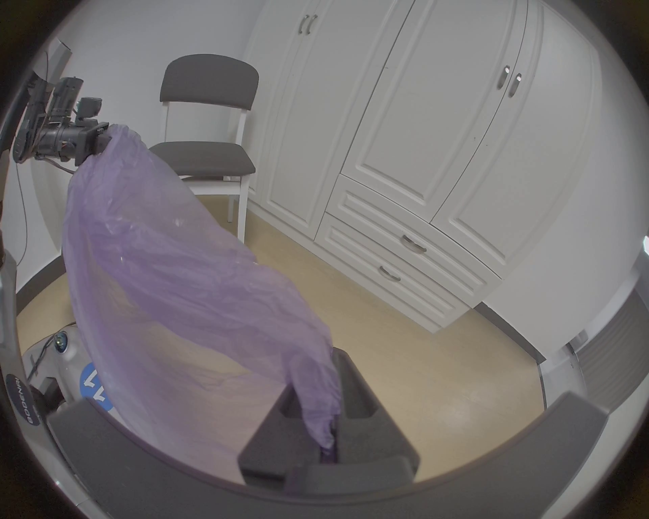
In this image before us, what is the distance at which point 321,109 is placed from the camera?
0.565 m

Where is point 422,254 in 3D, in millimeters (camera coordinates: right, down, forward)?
(390, -23, 642)

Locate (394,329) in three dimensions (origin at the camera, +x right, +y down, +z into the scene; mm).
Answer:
(323, 321, 745)

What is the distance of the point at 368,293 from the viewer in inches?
34.20

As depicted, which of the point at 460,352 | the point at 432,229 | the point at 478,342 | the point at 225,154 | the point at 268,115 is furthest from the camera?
the point at 478,342

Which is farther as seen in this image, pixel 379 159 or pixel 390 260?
pixel 390 260

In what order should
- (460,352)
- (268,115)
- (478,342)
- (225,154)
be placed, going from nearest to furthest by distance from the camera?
(225,154) < (268,115) < (460,352) < (478,342)

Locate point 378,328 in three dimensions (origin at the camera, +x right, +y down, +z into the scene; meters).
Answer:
(0.239, 0.301, 0.726)

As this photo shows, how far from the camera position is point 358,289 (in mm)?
866

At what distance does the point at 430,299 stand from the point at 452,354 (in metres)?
0.376

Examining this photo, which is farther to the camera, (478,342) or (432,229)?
(478,342)

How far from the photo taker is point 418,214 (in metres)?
0.589

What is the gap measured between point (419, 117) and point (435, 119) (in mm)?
53

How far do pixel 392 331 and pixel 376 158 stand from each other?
0.724 m

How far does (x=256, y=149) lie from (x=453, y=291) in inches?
46.11

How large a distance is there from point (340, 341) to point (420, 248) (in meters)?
0.469

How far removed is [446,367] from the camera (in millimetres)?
660

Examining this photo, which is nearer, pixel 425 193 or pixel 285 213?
pixel 425 193

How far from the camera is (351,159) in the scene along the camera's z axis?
616 millimetres

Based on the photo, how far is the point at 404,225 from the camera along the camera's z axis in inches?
24.83

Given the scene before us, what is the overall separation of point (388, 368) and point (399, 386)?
8.5 centimetres

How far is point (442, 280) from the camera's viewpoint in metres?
0.641

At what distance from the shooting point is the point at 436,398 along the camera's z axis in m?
0.532
